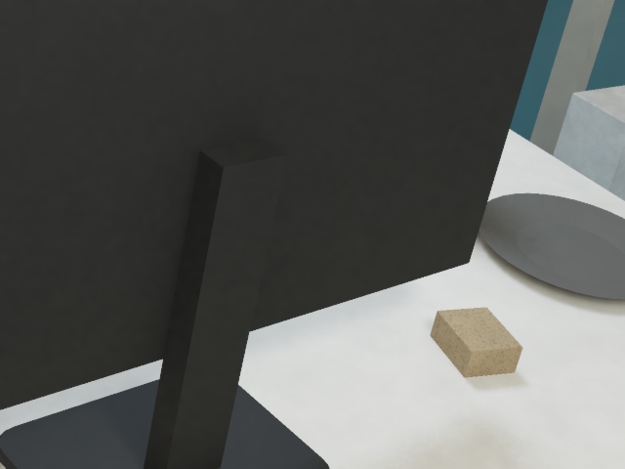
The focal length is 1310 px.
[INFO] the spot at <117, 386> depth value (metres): 1.09
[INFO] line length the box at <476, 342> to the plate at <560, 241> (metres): 0.32
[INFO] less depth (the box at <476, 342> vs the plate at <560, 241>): box
